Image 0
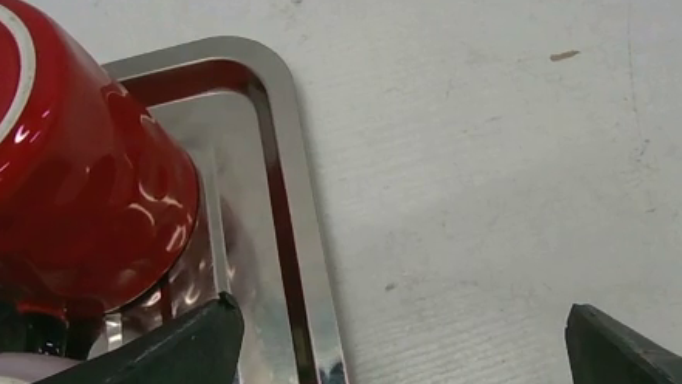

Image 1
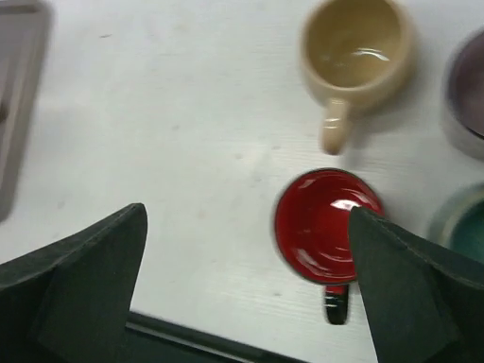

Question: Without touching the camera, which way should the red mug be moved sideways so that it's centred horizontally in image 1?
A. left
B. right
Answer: A. left

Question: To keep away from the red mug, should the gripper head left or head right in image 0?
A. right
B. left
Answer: A. right

